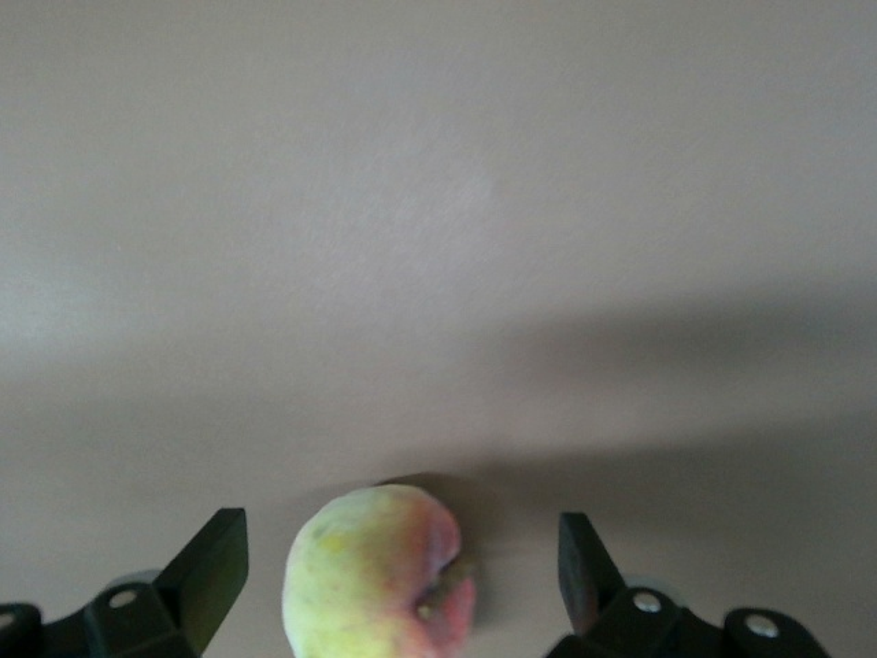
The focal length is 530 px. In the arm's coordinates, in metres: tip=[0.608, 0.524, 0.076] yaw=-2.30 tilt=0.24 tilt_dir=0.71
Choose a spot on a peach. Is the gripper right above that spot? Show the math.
Peach: pixel (378, 586)
Where the gripper would land: (458, 446)
Gap right in the image: about -0.017 m
Gap up in the image: about -0.032 m
Image right, in the arm's axes = (cos(yaw), sin(yaw)) = (cos(-2.30), sin(-2.30)) = (-0.666, -0.746)
Image up, in the arm's axes = (-sin(yaw), cos(yaw)) = (0.746, -0.666)
Move = gap right * image right + gap up * image up = -0.017 * (-0.666, -0.746) + (-0.032) * (0.746, -0.666) = (-0.013, 0.034) m
New position = tip + move = (0.608, 0.524) + (-0.013, 0.034) = (0.595, 0.558) m
Length of the move = sqrt((-0.013)^2 + 0.034^2) = 0.036 m
Lined up (within 0.02 m)? 0.036 >= 0.02, so no
